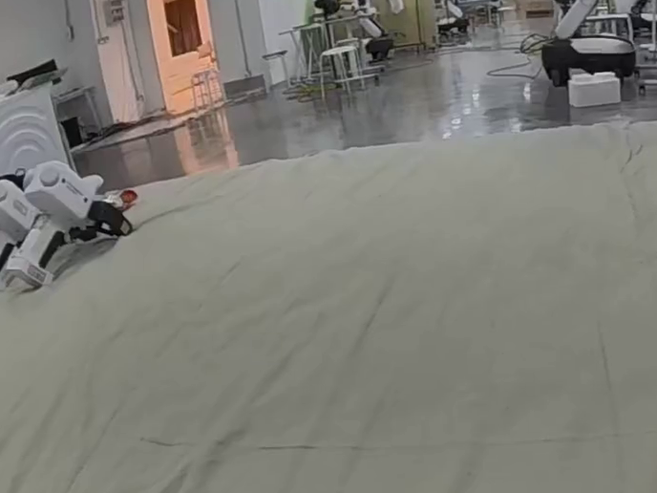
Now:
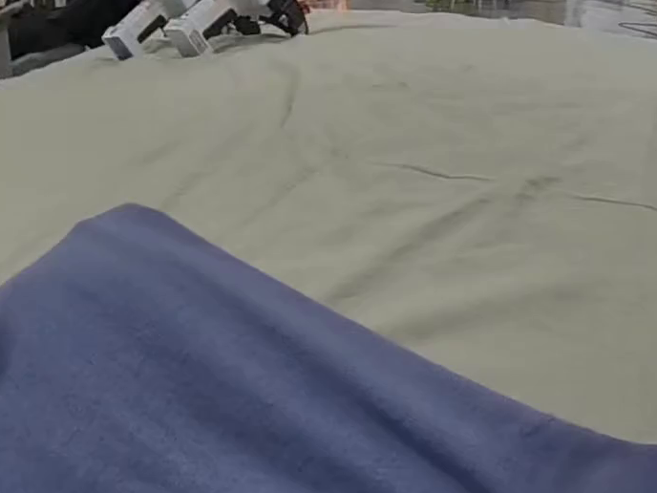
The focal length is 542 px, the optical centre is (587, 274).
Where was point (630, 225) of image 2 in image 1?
[283, 475]
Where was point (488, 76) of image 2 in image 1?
[246, 275]
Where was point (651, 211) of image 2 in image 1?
[307, 450]
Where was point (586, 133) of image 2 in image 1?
[295, 346]
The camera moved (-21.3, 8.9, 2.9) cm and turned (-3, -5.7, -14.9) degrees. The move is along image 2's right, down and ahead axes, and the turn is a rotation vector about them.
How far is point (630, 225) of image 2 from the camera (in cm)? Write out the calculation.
Match in image 1: (283, 475)
Lens distortion: too large to triangulate
Depth by eye ≈ 29.5 cm
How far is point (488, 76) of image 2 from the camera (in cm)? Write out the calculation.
Match in image 1: (246, 275)
Lens distortion: too large to triangulate
Depth by eye ≈ 55.0 cm
